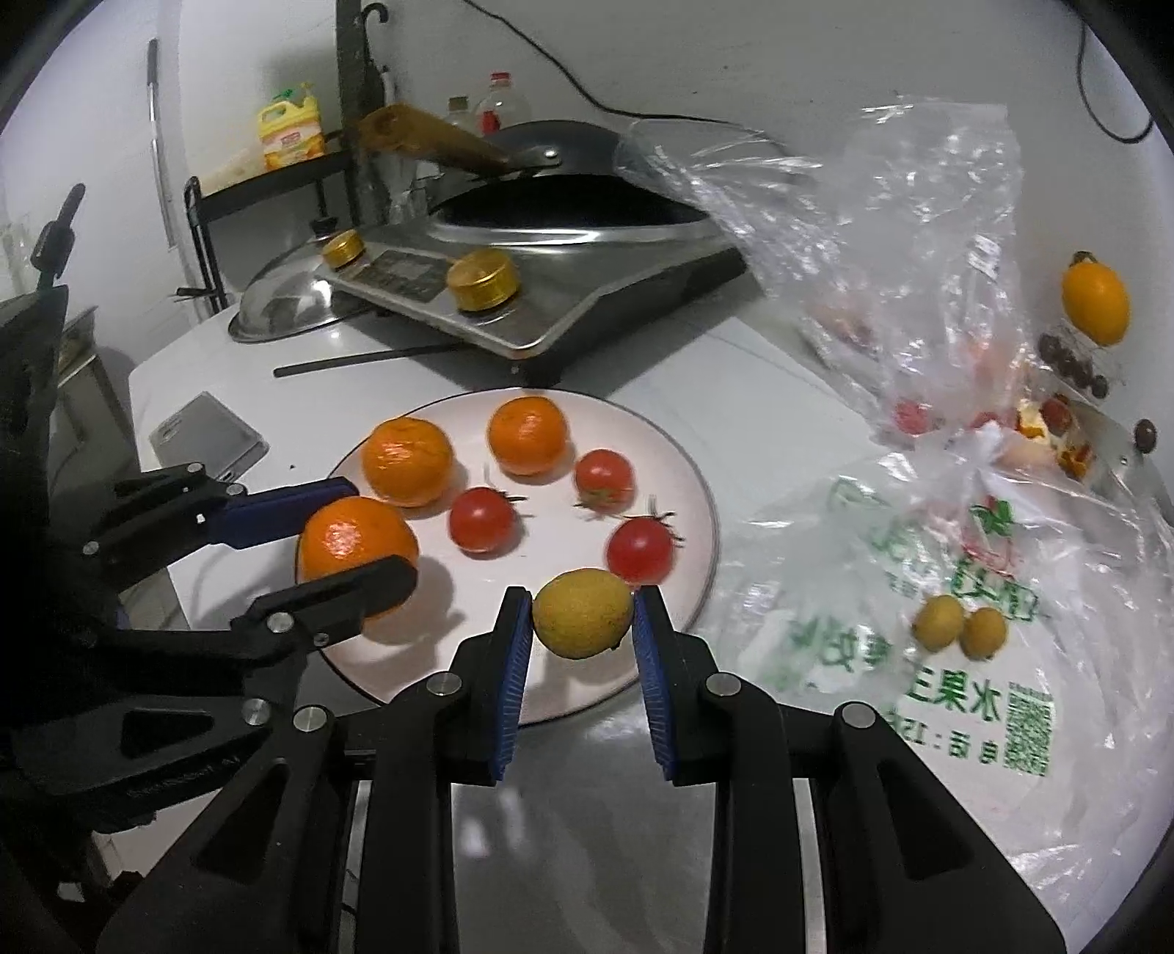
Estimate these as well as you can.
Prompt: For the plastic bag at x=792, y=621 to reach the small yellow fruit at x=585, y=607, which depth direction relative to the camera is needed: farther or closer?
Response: closer

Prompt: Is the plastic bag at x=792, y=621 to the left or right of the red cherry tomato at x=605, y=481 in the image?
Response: right

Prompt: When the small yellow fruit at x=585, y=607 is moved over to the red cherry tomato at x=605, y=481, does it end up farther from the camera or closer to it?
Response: farther

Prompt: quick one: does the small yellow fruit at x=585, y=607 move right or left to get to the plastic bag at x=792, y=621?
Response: right

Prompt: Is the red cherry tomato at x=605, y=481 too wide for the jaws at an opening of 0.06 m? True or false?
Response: false

